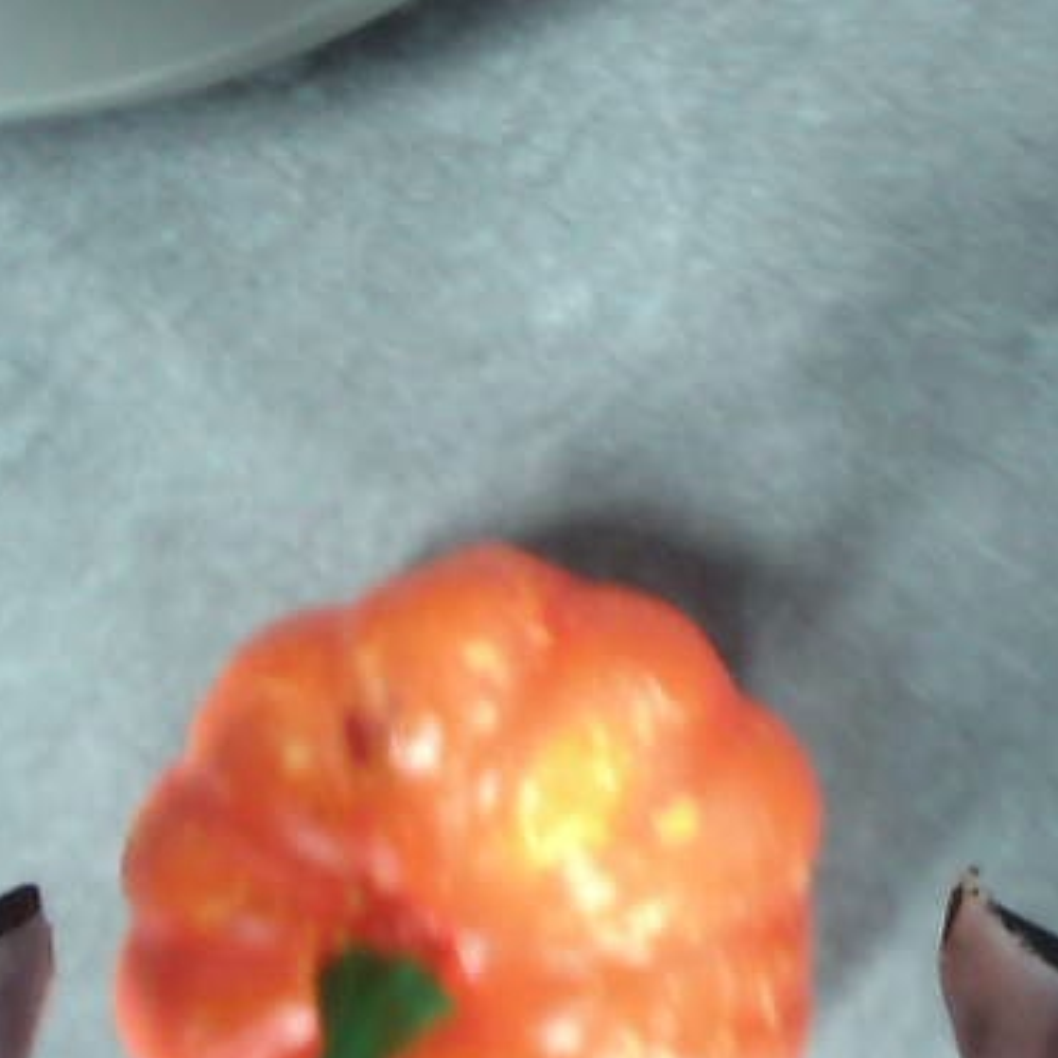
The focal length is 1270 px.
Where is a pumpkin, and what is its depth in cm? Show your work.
Pixel: (475, 906)
Edge pixels: (128, 909), (808, 932)
Size in pixels = √((808 - 128)² + (932 - 909)²) = 680 px
Actual size ≈ 7.4 cm
Distance from the camera = focal length · actual size / size in pixels = 1270 · 7.4 / 680 = 13.8 cm
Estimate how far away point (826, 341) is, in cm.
17.1
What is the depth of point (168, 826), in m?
0.141
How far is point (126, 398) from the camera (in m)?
0.183
